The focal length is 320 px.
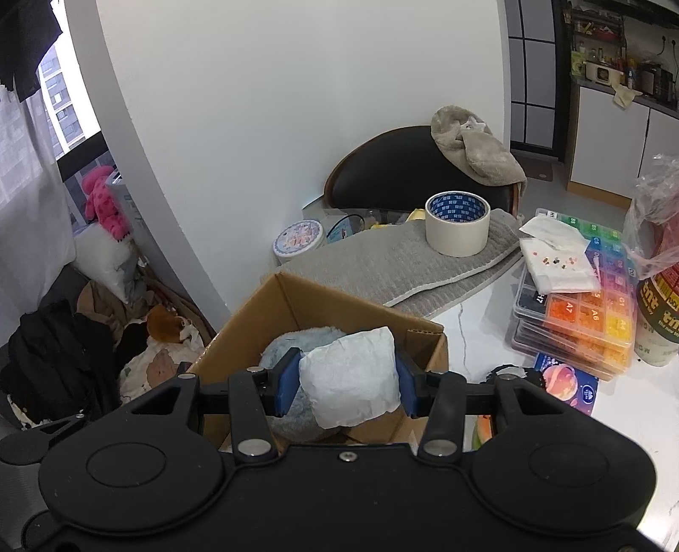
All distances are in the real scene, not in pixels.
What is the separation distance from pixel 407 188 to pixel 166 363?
122.1 centimetres

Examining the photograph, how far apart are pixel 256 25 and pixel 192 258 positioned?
544mm

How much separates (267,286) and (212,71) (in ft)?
1.674

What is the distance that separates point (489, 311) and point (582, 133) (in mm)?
1864

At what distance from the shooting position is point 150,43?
0.347m

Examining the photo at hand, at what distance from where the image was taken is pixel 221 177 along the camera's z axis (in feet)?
1.945

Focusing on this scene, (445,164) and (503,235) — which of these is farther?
(445,164)

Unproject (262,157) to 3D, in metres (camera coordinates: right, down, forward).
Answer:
(-0.197, -0.282, 0.669)

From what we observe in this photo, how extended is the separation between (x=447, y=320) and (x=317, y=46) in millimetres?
778

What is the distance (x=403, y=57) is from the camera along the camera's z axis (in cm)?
66.0

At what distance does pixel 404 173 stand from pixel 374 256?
45.3 cm

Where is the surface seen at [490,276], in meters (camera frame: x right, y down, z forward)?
(0.174, -0.005, 0.360)

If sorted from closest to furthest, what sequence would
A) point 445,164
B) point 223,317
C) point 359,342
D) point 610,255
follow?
1. point 359,342
2. point 610,255
3. point 445,164
4. point 223,317

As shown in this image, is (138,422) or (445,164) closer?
(138,422)

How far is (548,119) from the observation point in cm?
182.3

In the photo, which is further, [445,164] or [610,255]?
[445,164]

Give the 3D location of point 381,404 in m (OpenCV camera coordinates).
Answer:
(0.013, 0.050, 0.120)

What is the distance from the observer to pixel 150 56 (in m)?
0.362

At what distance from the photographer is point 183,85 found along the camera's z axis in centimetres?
44.3

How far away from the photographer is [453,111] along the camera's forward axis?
26.36 inches

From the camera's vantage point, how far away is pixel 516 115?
1.959m

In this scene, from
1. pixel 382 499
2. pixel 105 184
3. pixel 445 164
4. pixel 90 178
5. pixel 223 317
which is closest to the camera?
pixel 382 499

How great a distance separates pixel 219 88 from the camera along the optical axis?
509 mm
